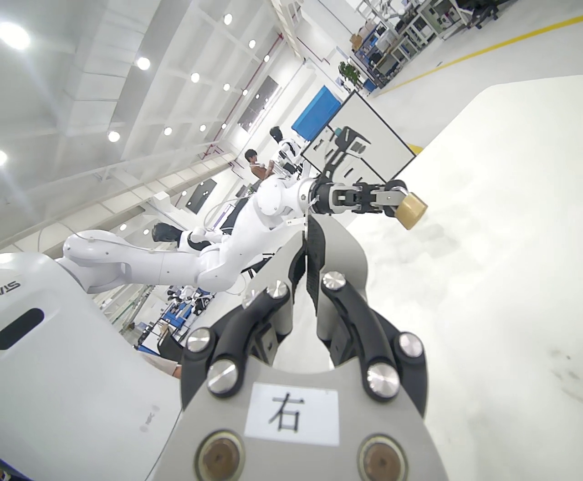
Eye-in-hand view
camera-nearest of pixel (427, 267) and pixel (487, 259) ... pixel (487, 259)
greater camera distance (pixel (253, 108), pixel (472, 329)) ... pixel (253, 108)
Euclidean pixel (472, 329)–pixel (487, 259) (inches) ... 3.6
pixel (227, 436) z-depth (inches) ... 2.2
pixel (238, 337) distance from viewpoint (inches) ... 3.2
